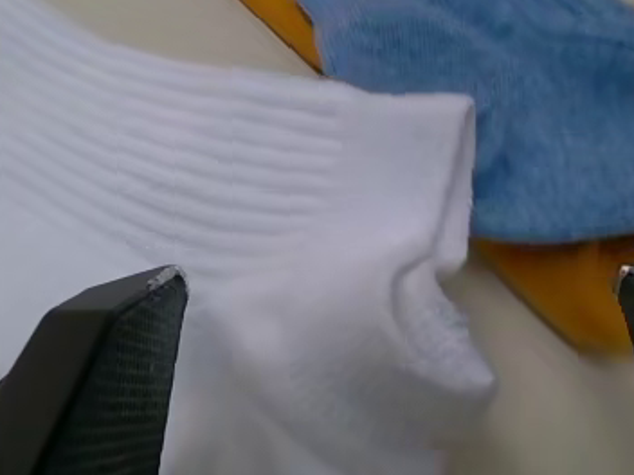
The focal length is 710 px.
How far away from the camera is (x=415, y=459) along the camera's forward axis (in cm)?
11.2

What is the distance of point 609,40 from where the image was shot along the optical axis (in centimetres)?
14.1

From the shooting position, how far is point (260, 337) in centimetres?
11.3

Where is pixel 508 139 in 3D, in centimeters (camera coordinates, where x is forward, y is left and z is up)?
(13.2, -3.7, 1.9)

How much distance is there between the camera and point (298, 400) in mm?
109

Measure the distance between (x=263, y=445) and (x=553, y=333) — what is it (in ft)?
0.200

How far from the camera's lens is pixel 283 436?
0.110 meters

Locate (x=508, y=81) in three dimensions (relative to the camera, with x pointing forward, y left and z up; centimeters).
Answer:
(14.0, -3.9, 3.2)

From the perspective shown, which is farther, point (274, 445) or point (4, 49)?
point (4, 49)

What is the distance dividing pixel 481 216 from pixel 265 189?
0.039 metres

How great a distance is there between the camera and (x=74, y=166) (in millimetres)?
140

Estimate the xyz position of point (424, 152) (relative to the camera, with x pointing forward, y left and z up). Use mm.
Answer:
(120, -19, 15)

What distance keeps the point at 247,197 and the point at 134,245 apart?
0.95 inches

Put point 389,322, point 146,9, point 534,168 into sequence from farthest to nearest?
point 146,9 > point 534,168 > point 389,322

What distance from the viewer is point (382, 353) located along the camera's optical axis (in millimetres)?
105

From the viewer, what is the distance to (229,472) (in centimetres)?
10.9

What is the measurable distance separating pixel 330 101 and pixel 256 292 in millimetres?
39

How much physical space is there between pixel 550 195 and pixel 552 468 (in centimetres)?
4.8

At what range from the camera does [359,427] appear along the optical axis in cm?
10.8

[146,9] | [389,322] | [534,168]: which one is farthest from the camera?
[146,9]

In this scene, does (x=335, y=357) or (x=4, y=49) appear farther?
(x=4, y=49)

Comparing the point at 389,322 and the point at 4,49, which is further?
the point at 4,49

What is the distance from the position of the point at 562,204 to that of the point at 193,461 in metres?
0.075
